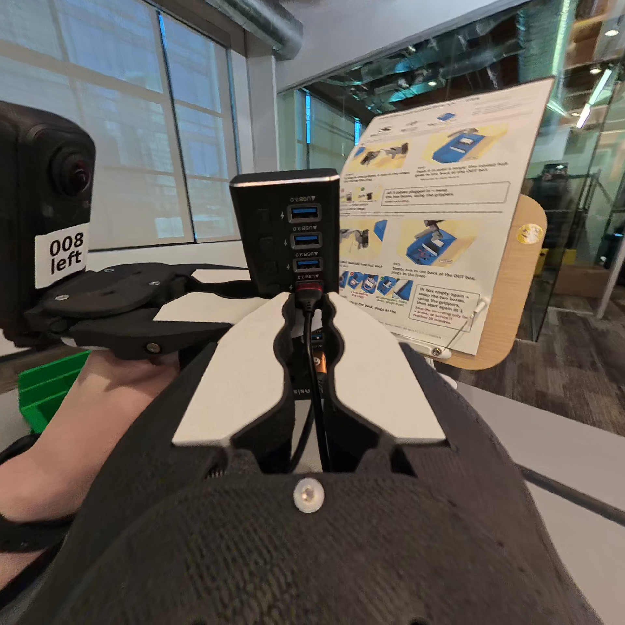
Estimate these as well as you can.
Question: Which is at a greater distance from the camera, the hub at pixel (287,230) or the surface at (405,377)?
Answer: hub at pixel (287,230)

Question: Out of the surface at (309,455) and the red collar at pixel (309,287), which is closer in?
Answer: red collar at pixel (309,287)

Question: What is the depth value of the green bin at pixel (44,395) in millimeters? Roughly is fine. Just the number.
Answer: 403

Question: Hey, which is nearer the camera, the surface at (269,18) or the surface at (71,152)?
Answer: surface at (71,152)

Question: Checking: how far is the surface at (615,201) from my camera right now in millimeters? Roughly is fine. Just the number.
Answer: 3691

